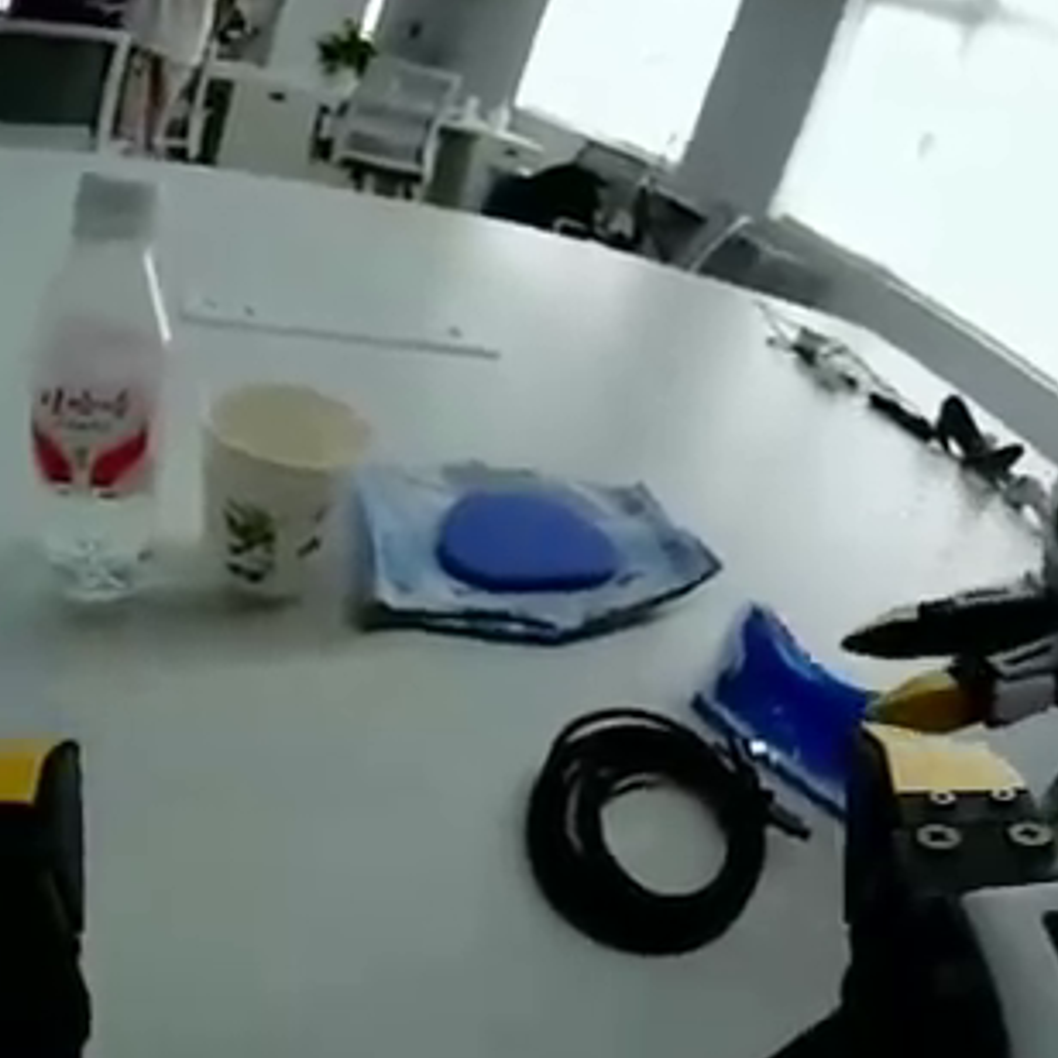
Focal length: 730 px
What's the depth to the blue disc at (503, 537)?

39.1 centimeters

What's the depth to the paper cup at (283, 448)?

28.9 centimeters

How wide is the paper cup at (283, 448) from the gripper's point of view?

5.4 centimeters

